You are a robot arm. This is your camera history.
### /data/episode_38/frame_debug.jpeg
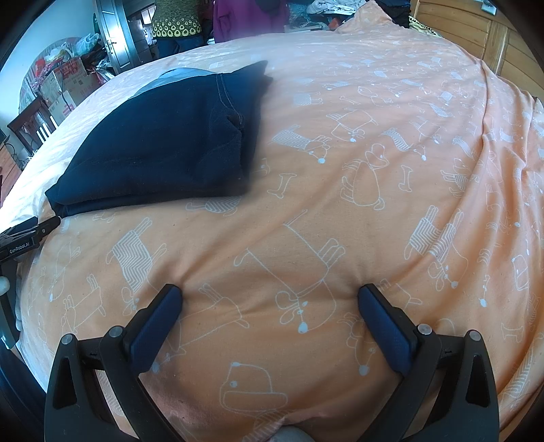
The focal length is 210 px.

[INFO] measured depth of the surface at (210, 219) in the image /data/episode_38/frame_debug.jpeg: 12.1 centimetres
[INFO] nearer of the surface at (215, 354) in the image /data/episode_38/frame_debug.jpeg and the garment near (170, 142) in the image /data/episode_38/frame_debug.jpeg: the surface at (215, 354) in the image /data/episode_38/frame_debug.jpeg
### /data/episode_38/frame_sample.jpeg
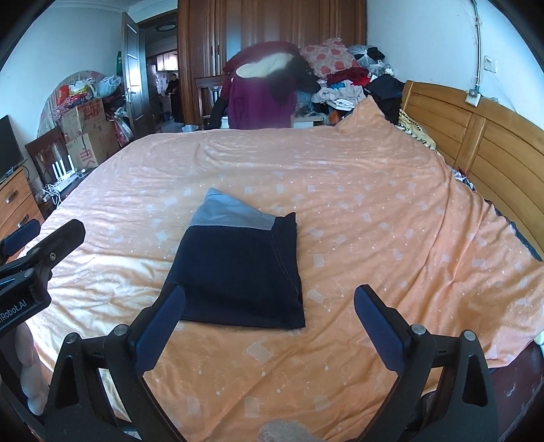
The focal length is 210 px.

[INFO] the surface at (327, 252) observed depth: 45.2 centimetres
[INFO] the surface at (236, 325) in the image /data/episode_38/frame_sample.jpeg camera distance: 31.1 centimetres
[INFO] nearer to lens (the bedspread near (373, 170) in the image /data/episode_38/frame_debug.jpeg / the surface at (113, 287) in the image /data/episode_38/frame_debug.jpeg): the surface at (113, 287) in the image /data/episode_38/frame_debug.jpeg
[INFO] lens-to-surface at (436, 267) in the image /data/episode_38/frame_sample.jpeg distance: 38.2 centimetres
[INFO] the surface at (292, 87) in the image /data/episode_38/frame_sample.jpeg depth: 129.1 centimetres
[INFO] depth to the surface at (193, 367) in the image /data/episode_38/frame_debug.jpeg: 7.5 centimetres
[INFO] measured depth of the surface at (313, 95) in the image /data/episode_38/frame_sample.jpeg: 135.2 centimetres
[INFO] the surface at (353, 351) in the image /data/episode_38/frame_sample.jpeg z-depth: 27.8 centimetres
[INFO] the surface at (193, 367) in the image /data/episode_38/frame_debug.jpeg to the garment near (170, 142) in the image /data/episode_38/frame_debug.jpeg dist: 15.4 centimetres
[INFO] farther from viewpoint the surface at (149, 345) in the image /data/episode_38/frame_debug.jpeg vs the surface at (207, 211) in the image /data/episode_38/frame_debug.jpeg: the surface at (207, 211) in the image /data/episode_38/frame_debug.jpeg
